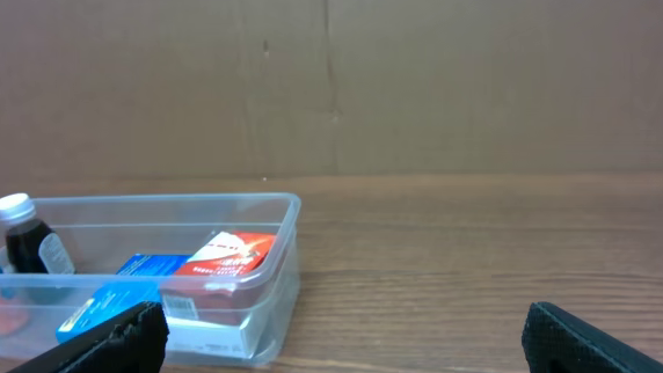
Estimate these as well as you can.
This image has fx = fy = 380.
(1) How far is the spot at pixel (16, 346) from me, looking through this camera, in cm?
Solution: Somewhere near 34cm.
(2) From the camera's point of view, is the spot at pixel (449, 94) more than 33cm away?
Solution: Yes
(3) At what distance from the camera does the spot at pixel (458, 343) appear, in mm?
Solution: Looks like 309mm.
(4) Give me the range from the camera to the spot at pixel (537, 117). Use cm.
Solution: Approximately 57cm.
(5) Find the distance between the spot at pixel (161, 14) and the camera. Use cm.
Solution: Estimated at 60cm.
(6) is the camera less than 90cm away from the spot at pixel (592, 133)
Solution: Yes
